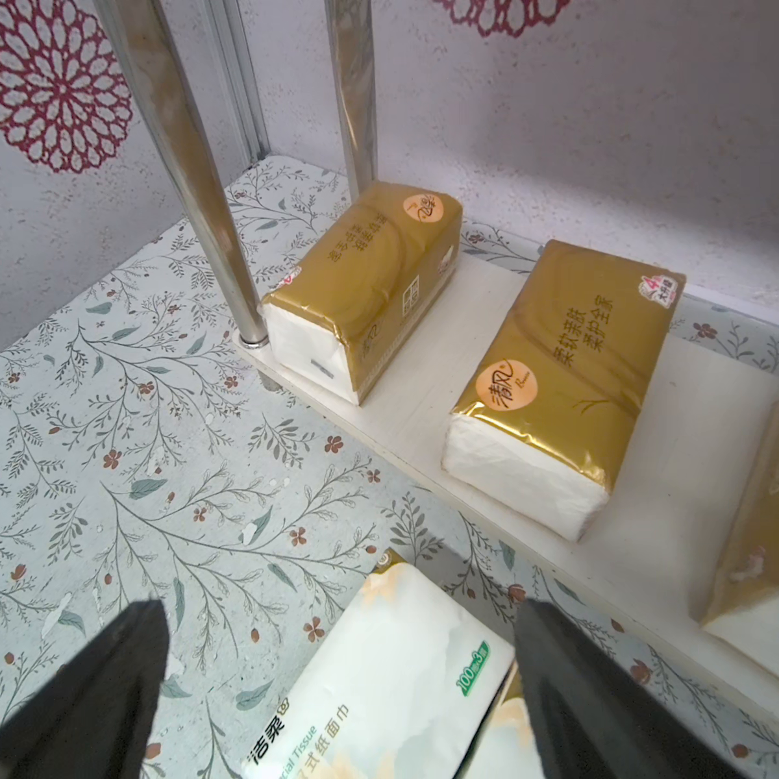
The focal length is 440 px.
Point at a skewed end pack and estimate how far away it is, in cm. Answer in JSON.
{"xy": [342, 312], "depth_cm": 28.3}
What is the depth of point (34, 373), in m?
0.488
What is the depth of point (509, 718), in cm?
22.4
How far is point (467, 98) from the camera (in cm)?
47.2
